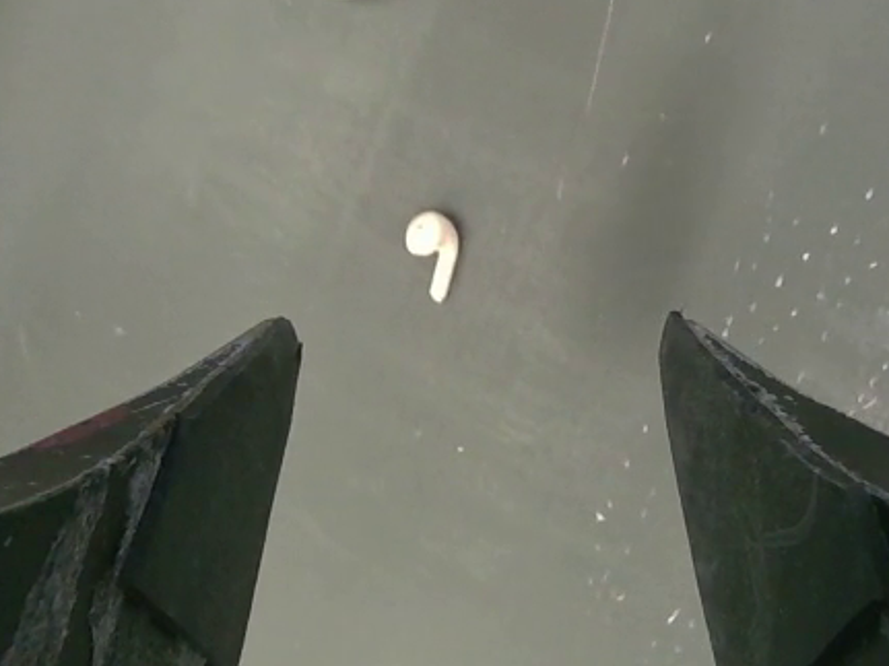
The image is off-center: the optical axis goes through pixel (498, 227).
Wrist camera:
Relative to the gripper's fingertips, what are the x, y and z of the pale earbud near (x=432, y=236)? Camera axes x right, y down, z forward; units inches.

[-0.8, -0.7, 5.3]

